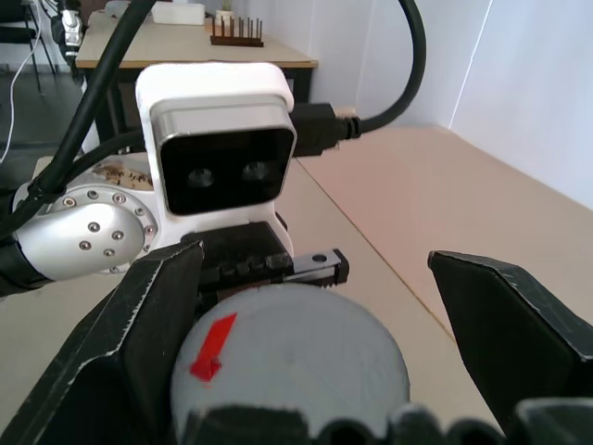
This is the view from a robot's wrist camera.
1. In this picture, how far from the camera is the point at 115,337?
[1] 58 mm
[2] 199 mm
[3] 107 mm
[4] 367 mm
[1]
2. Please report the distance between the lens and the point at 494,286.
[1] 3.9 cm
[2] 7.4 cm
[2]
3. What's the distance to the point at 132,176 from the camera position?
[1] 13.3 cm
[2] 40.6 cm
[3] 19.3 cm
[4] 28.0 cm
[3]
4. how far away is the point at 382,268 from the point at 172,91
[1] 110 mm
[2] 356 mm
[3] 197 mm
[2]
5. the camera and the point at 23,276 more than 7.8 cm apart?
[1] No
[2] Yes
[2]
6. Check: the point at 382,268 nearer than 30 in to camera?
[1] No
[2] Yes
[2]
